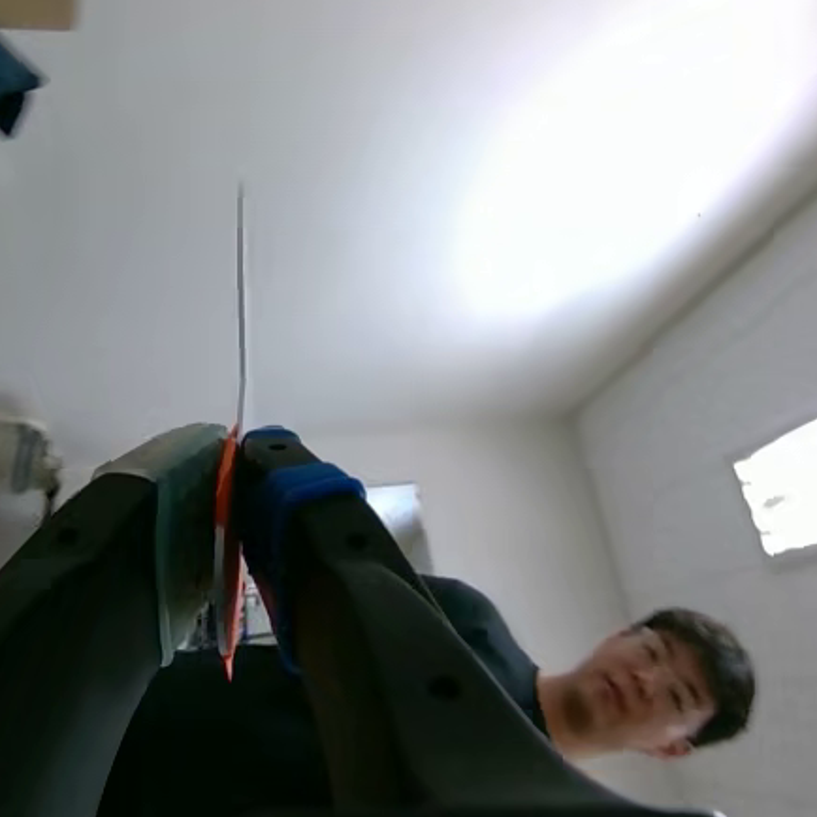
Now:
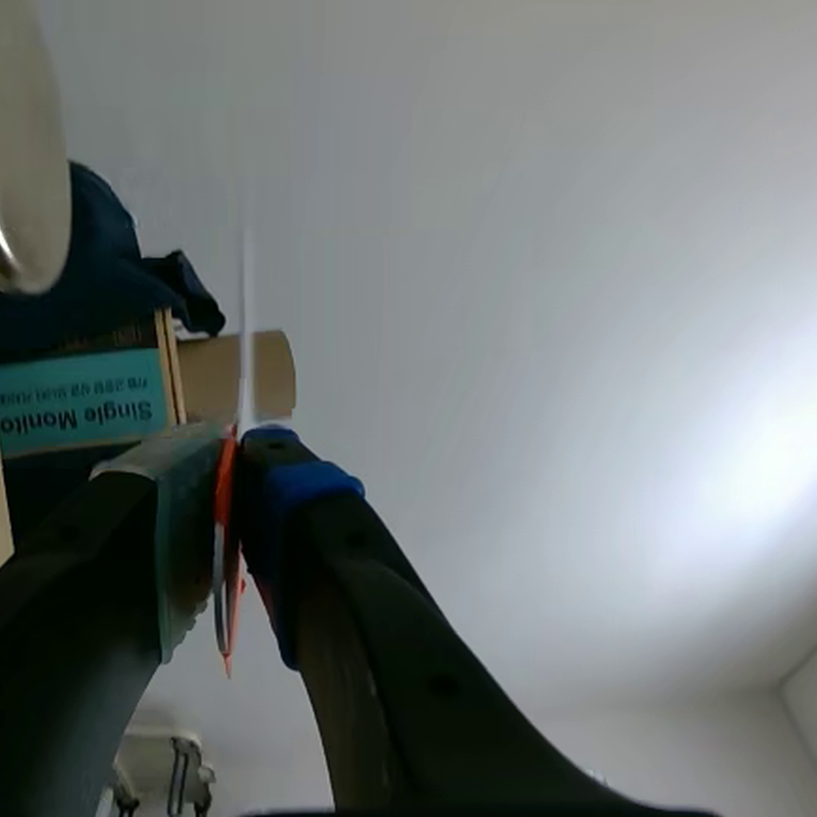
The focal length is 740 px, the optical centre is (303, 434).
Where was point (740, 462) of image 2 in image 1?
[569, 194]
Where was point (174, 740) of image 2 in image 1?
[20, 427]
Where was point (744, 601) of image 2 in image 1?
[555, 335]
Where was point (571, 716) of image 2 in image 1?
[394, 431]
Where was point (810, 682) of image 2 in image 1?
[597, 414]
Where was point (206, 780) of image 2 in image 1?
[53, 467]
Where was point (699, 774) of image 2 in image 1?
[492, 484]
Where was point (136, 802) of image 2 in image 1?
out of view
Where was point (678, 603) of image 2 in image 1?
[497, 331]
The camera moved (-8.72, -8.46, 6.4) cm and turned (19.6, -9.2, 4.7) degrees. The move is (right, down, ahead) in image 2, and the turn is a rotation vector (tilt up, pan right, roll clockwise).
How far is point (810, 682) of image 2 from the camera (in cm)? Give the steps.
Same point in image 1: (597, 414)
Lens distortion: too large to triangulate
Depth ≈ 218.6 cm
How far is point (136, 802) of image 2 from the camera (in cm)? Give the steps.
Same point in image 1: out of view, so can't triangulate
Depth ≈ 227.9 cm
